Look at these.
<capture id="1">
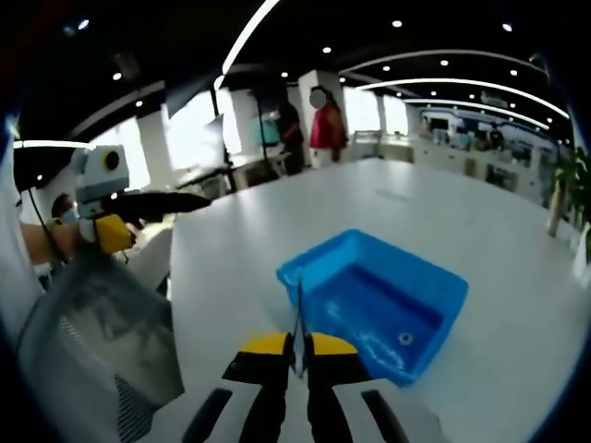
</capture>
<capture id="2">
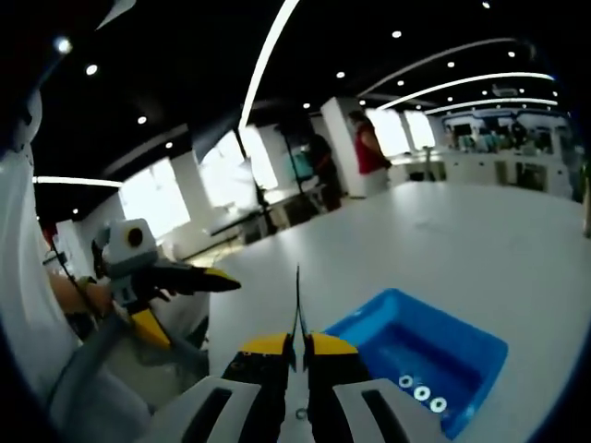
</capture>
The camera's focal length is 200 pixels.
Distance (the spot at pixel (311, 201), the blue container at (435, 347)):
2.395 m
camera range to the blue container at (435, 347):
0.150 m
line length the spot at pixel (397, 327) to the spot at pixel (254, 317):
0.244 m
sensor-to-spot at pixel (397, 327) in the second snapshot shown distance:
0.205 m
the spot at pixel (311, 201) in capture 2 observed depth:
2.477 m
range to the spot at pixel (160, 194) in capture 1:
0.195 m
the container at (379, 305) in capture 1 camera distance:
0.198 m
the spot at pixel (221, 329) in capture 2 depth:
0.316 m
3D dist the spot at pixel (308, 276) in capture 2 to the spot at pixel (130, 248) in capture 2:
0.341 m
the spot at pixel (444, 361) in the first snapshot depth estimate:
0.118 m
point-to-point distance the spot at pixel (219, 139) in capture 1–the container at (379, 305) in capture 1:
0.878 m
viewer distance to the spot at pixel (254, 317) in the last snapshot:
0.333 m
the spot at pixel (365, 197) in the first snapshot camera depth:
0.506 m
